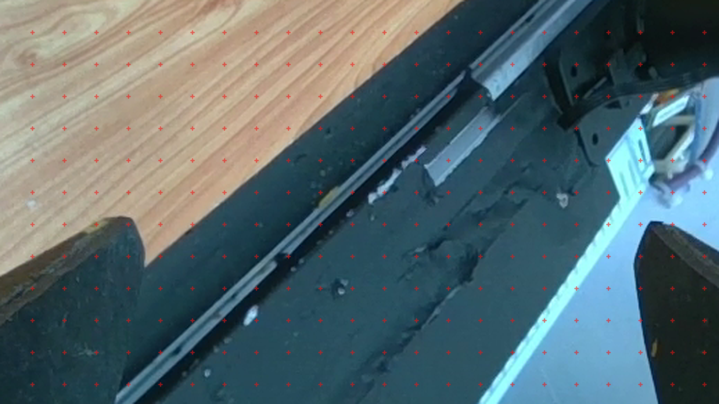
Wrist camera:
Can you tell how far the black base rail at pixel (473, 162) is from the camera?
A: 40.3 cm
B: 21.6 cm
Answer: A
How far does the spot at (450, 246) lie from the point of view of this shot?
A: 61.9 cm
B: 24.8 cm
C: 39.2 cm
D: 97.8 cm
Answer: C
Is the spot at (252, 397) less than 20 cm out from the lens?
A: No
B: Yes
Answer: A
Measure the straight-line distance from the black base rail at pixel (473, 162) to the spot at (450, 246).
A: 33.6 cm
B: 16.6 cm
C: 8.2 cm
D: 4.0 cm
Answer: D
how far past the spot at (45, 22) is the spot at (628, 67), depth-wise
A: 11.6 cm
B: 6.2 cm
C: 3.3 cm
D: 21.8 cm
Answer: D
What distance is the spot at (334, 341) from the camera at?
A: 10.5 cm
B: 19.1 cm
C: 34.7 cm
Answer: C
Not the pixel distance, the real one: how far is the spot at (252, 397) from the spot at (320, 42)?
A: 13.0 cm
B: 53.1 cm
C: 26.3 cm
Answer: A
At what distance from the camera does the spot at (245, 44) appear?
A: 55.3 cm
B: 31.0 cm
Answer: B
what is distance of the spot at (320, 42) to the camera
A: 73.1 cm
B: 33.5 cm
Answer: B
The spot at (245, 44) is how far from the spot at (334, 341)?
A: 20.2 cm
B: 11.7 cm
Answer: B
